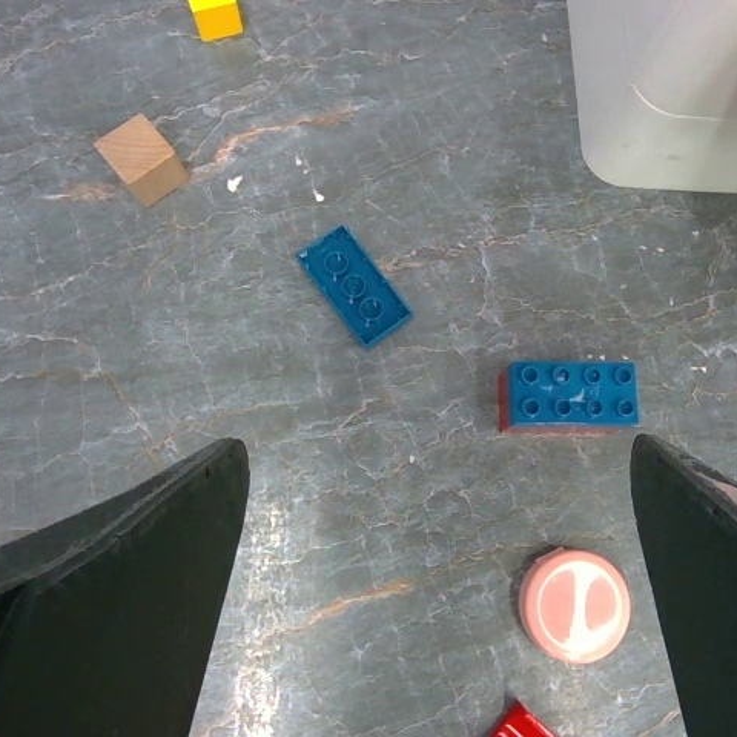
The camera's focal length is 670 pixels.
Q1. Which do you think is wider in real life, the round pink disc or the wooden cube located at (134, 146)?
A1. the round pink disc

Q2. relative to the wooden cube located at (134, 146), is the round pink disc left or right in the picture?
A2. right

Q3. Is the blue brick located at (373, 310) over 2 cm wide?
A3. yes

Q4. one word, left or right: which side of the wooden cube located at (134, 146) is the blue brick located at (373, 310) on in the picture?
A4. right

